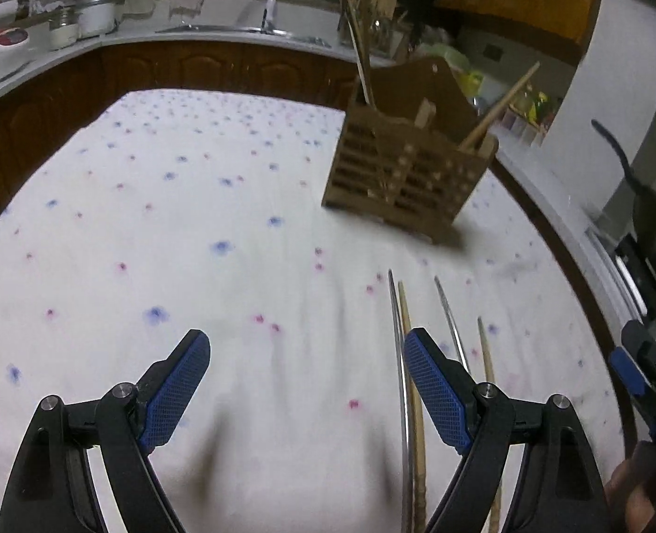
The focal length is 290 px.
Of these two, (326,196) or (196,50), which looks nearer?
(326,196)

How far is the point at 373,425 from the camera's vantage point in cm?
16.8

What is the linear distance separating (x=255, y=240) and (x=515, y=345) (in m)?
0.277

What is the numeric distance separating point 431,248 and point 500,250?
13.1 cm

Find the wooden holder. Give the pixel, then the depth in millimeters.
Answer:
(405, 186), 269 millimeters

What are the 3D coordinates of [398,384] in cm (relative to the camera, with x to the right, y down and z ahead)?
(5.2, 8.5, 19.2)

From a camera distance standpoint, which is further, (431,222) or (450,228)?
(450,228)

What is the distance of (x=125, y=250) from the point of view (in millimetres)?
194

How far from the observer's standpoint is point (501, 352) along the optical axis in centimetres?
23.5

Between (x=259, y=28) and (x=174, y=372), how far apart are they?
176.2 centimetres

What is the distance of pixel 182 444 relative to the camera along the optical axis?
0.127 meters

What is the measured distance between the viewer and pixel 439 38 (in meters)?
1.299

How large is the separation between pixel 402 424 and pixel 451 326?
0.346 ft

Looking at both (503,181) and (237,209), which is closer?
(237,209)

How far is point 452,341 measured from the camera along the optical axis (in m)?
0.230

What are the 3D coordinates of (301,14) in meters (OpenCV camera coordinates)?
(-0.115, -1.400, 1.150)

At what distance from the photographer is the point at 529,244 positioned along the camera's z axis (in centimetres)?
38.6

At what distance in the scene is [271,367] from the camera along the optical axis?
17.6 cm
